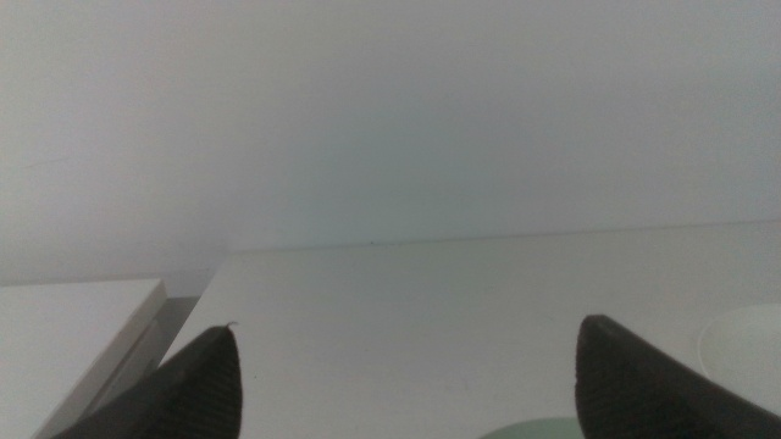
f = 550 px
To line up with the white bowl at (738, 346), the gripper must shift right.
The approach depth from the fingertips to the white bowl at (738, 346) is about 25.5 cm.
